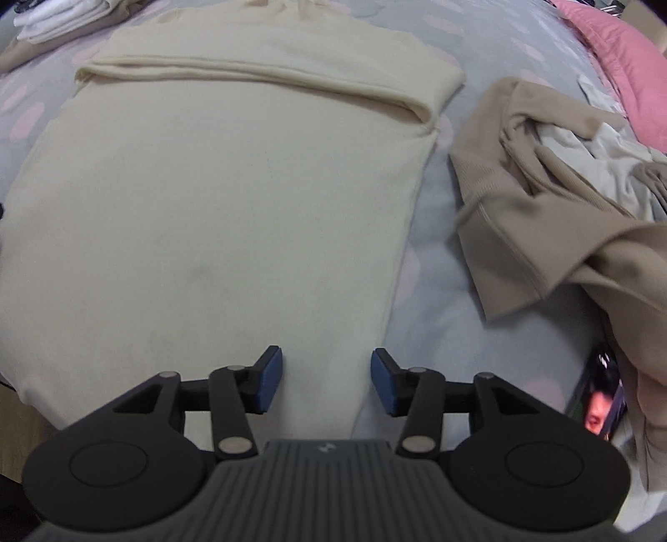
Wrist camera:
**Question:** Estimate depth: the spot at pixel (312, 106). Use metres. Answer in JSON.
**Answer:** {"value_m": 0.235}

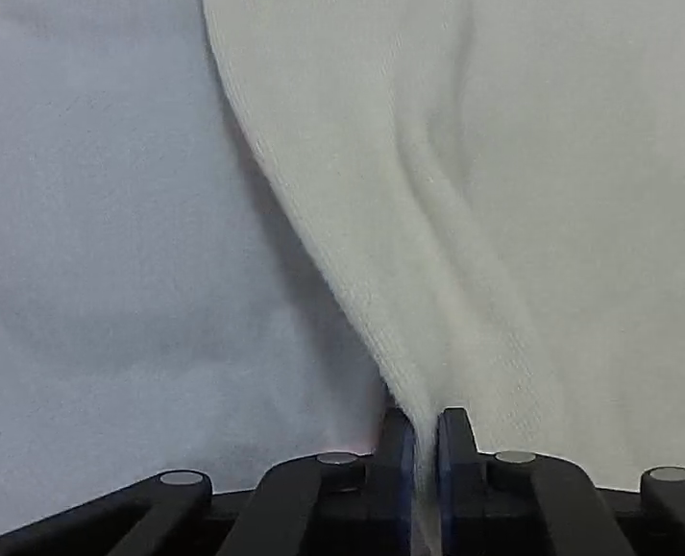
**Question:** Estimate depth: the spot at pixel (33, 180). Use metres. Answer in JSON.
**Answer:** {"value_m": 0.212}

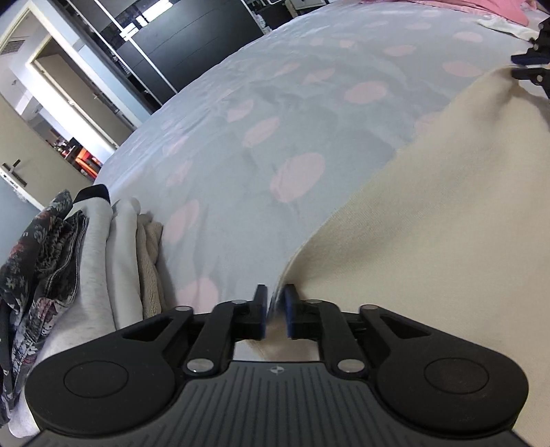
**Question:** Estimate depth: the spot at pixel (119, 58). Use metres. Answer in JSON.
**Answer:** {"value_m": 1.467}

